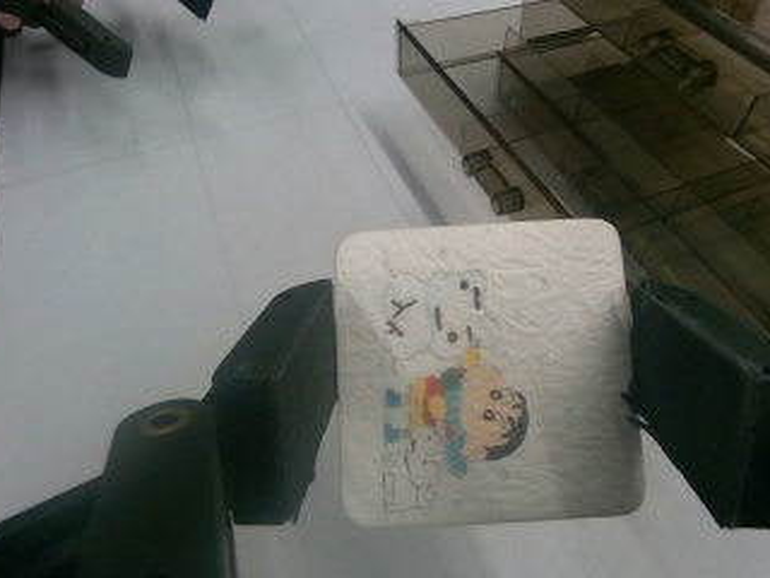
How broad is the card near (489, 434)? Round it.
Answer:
about 2 inches
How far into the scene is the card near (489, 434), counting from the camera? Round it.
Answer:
about 3 inches
